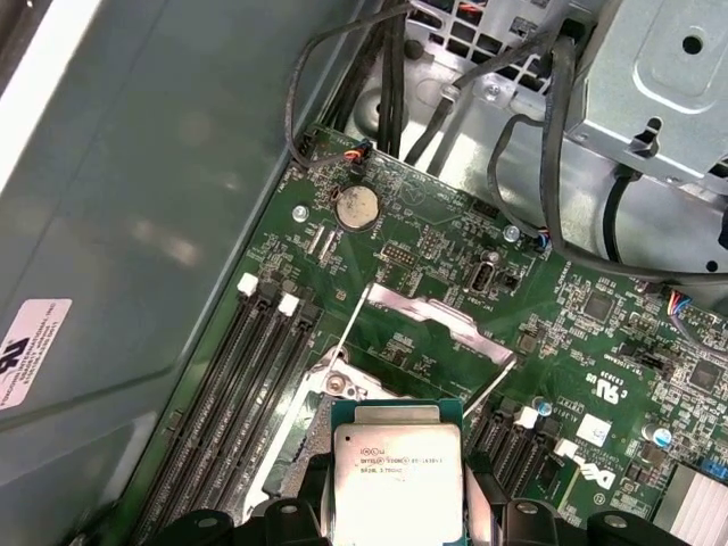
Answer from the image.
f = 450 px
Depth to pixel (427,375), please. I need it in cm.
21.2 cm.
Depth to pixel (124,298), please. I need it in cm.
13.9 cm.
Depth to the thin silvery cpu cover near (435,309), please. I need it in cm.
21.0 cm.
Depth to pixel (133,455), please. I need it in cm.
21.1 cm.
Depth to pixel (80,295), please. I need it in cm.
11.7 cm.
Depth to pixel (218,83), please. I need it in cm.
13.2 cm.
